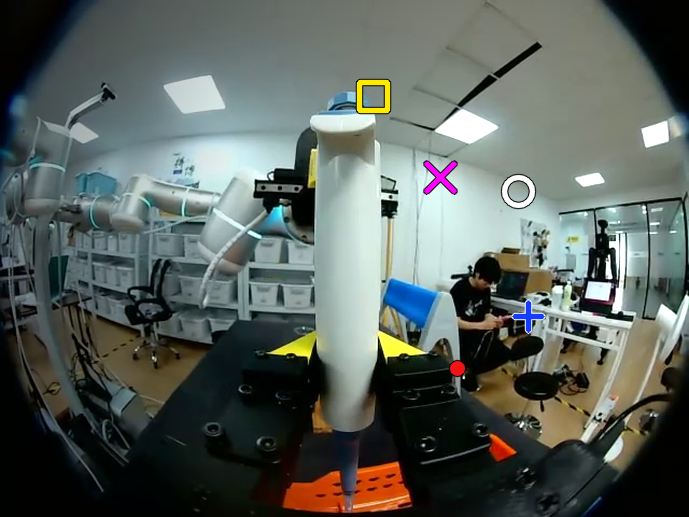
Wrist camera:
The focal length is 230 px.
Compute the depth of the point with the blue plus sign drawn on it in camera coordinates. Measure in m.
2.48 meters
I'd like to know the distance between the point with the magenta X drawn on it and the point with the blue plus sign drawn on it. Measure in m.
2.48 meters
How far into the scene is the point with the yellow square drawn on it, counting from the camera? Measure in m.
1.87 meters
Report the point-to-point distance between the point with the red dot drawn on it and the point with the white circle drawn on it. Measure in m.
4.60 meters
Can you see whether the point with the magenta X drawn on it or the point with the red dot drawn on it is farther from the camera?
The point with the magenta X drawn on it
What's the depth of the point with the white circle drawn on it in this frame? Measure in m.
3.43 meters
